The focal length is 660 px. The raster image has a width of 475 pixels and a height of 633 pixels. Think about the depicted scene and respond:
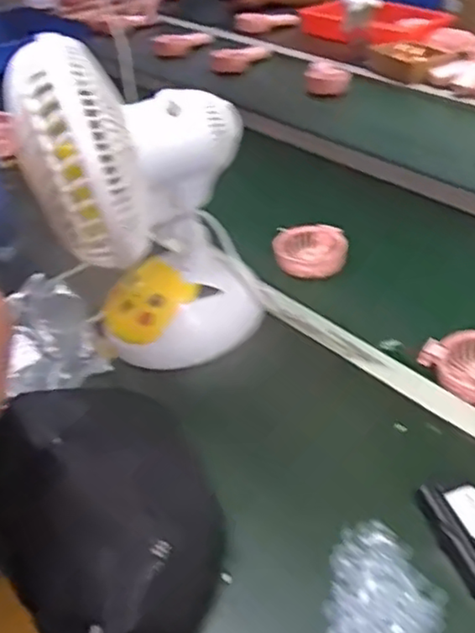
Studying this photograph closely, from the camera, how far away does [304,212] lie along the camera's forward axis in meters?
1.014

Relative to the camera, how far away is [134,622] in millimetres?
459

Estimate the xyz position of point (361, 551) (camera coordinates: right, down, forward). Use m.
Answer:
(0.094, 0.175, 0.510)

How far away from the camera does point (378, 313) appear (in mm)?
1172

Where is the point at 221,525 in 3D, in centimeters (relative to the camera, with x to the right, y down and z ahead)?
(-1.1, 16.5, 55.3)

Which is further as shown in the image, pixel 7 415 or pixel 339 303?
pixel 339 303

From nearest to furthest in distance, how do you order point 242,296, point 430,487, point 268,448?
point 430,487
point 268,448
point 242,296

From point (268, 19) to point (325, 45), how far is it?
179mm

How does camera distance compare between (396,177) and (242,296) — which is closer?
(242,296)

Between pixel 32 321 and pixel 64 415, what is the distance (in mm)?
197

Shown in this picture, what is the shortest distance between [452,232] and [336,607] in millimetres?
799

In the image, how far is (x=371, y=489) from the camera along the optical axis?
57.6cm

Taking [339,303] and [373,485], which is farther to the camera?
[339,303]

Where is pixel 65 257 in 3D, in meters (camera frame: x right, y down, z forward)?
(-0.218, -0.078, 0.873)

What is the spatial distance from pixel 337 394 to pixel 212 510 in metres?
0.156

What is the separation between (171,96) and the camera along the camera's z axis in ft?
1.942

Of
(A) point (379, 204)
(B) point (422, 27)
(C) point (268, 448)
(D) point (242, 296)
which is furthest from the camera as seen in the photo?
(B) point (422, 27)

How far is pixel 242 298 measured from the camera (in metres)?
0.727

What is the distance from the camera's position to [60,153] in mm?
527

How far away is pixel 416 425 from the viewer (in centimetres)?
60.6

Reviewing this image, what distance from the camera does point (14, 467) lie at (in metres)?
0.556

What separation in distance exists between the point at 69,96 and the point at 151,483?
30.9 cm

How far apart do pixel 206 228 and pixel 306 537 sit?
0.331 metres
